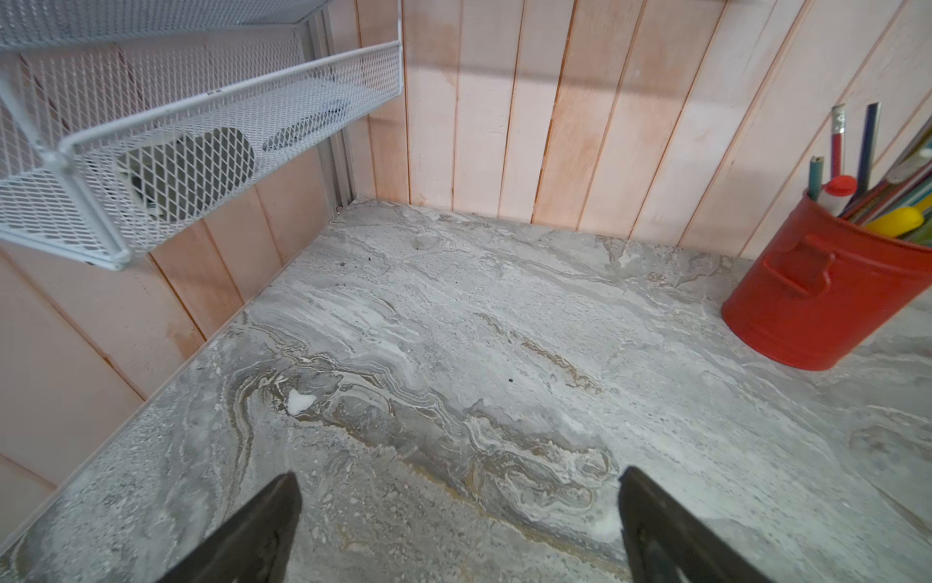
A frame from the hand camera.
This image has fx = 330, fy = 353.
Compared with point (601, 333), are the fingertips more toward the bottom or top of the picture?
Bottom
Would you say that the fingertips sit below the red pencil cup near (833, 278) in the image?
Yes
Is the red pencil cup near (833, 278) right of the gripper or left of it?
Right
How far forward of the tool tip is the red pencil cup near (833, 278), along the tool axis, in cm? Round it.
15 centimeters
